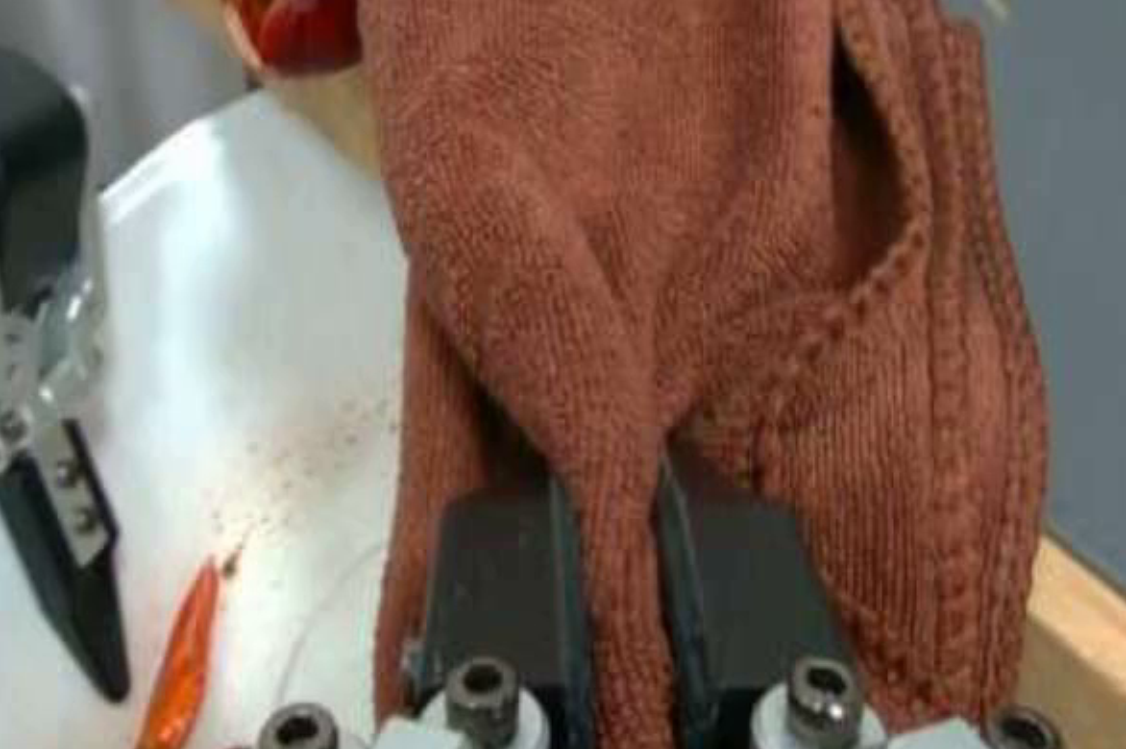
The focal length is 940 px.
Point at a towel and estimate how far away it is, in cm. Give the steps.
Pixel: (673, 116)
Endpoints: (403, 424), (1044, 391)
Apparent size = sqrt((1044 - 403)^2 + (424 - 391)^2) = 642 px
Real size ≈ 10.0 cm
Depth = focal length * real size / apparent size = 940 * 10.0 / 642 = 14.6 cm
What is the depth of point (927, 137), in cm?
16.1
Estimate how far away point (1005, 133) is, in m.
0.196
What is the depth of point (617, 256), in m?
0.136
